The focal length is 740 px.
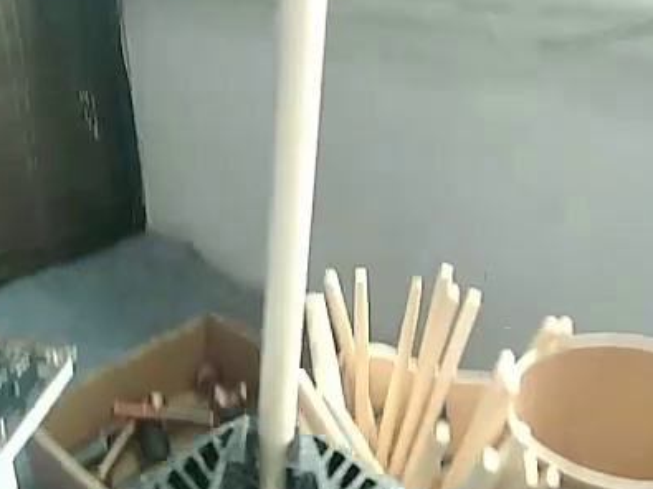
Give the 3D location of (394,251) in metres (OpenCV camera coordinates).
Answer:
(0.051, 0.006, 0.559)

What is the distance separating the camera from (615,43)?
370 millimetres

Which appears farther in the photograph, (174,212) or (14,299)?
(174,212)

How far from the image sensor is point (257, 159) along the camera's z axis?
63.7cm

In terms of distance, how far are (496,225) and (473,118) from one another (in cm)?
7.1

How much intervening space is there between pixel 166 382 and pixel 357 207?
0.634 ft

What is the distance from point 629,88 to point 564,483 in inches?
10.30

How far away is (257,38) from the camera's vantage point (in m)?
0.590

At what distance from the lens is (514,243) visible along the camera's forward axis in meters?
0.485

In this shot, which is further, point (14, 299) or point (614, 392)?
point (14, 299)

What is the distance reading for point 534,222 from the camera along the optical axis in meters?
0.469

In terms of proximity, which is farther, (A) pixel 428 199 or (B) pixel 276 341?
(A) pixel 428 199

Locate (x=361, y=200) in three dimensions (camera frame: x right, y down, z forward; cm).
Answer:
(2.6, -3.3, 56.7)

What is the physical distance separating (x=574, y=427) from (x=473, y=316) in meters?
0.056

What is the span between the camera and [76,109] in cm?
70.4

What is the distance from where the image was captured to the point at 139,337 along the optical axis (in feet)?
1.972

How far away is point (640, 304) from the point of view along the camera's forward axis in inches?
17.21
